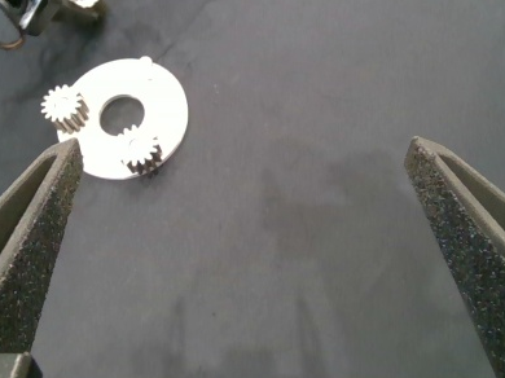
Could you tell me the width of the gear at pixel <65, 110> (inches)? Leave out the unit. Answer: 1.8
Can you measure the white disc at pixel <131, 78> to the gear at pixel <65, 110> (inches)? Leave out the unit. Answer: 3.1
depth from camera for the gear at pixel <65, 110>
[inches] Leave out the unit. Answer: 16.6
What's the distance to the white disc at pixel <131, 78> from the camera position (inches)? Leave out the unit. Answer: 17.7
